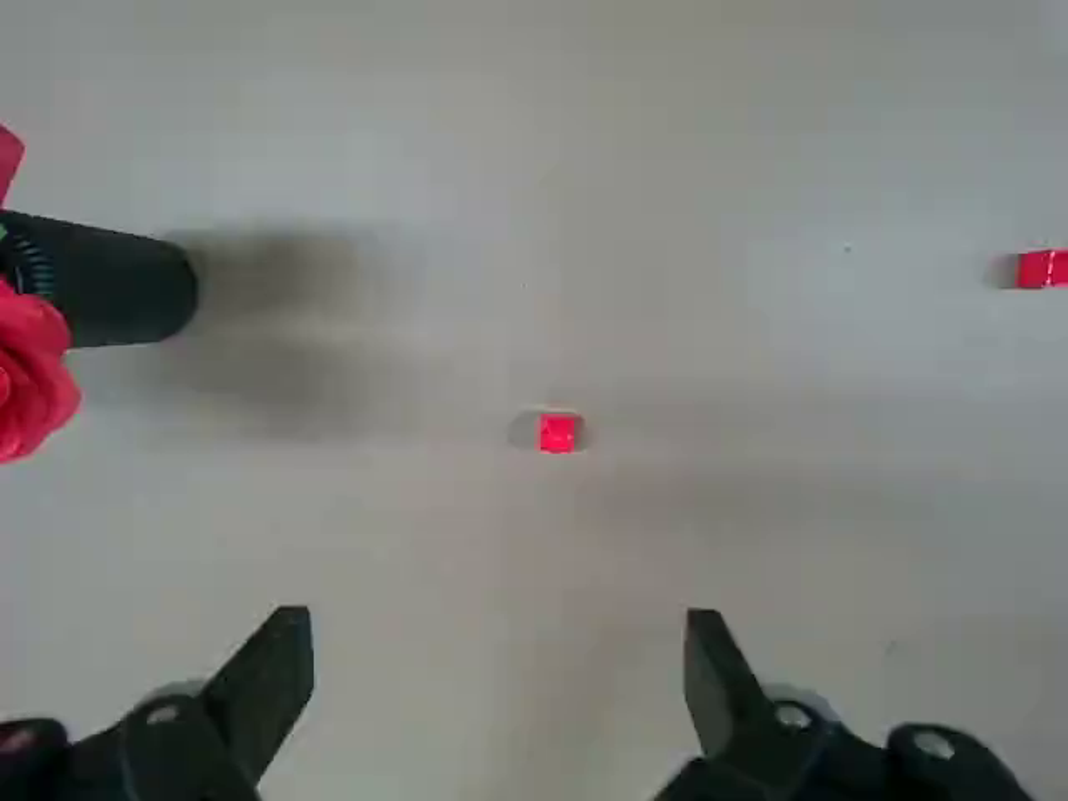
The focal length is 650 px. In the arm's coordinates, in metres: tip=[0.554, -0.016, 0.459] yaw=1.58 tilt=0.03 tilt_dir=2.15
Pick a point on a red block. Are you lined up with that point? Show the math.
Red block: at (558, 434)
Spot straight below the gripper: (525, 408)
Gap right in the image ≈ 0.030 m
Gap up in the image ≈ -0.020 m
Image right, in the arm's axes = (cos(yaw), sin(yaw)) = (cos(1.58), sin(1.58)) = (-0.009, 1.000)
Image up, in the arm's axes = (-sin(yaw), cos(yaw)) = (-1.000, -0.009)
Move = gap right · image right + gap up · image up = 0.030 · (-0.009, 1.000) + (-0.020) · (-1.000, -0.009) = (0.020, 0.030) m
Target = tip + move = (0.554, -0.016) + (0.020, 0.030) = (0.574, 0.014) m
Distance to move = √(0.020² + 0.030²) = 0.036 m
Lined up (within 0.02 m)? 0.036 ≥ 0.02, so no
